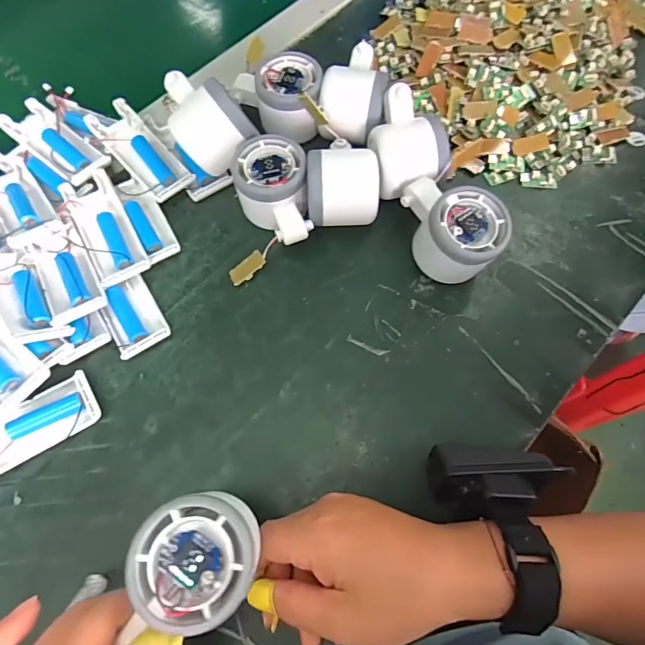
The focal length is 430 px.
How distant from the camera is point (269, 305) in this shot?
1.133ft

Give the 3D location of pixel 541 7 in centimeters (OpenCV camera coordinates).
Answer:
(20.9, -30.1, 40.8)

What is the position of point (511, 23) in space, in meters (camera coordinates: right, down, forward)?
(0.181, -0.287, 0.409)

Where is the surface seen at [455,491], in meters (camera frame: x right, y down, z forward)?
(0.083, 0.106, 0.266)

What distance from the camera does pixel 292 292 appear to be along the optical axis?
0.35 meters

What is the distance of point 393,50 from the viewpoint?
429 millimetres

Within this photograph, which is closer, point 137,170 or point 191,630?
point 191,630

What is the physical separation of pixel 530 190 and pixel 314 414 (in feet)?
0.89

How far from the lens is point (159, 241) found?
0.36 meters

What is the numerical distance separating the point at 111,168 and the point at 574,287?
0.41 m

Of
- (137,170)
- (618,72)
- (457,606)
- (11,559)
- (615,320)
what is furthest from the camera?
(618,72)

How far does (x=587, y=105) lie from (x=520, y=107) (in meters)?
0.06

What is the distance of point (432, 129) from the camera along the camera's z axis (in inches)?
13.10

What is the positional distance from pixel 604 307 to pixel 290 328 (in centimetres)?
24.4

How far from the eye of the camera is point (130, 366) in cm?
32.7

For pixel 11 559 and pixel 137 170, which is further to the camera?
pixel 137 170

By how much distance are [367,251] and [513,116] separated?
0.612ft

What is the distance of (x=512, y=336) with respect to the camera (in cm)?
32.9

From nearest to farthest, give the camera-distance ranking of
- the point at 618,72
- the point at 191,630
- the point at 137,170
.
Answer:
the point at 191,630 → the point at 137,170 → the point at 618,72

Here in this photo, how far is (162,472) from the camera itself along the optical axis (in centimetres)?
30.1

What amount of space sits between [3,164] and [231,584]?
0.40 m

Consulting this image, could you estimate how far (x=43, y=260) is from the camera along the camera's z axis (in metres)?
0.34

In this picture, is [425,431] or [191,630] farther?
[425,431]
